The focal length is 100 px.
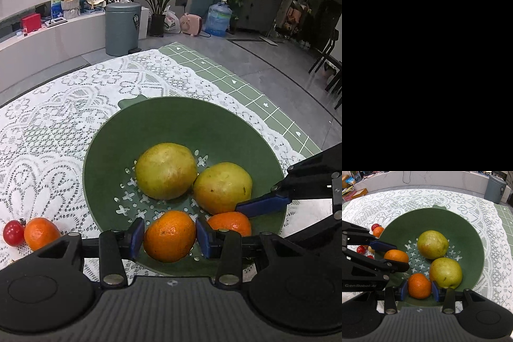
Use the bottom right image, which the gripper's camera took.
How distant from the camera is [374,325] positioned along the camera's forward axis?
37 mm

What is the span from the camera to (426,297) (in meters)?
0.140

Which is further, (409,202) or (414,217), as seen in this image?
(409,202)

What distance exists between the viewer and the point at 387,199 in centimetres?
38.6

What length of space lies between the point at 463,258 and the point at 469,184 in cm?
141.6

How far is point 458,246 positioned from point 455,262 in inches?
2.59

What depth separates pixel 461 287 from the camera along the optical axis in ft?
0.511

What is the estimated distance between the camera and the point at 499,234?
0.262m

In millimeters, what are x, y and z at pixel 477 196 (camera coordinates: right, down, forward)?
(713, -831, 1057)

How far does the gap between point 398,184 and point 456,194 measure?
1.377m

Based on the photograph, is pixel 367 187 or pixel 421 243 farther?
pixel 367 187

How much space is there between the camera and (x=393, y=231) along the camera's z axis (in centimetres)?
19.9

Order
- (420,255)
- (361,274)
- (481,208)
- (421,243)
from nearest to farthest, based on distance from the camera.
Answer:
(361,274) < (421,243) < (420,255) < (481,208)

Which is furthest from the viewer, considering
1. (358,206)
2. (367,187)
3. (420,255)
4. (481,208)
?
(367,187)

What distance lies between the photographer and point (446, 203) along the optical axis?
333mm

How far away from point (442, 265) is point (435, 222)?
10.9 centimetres

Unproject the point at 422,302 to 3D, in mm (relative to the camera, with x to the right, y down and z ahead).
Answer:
(-6, 67, 132)

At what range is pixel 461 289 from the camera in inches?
5.86

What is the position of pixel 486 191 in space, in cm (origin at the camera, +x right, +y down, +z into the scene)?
(83.0, -88.5, 93.7)

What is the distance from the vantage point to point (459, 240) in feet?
0.706

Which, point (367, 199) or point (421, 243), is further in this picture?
point (367, 199)

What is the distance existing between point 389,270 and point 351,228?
3.79 inches

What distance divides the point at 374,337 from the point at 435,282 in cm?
10.5
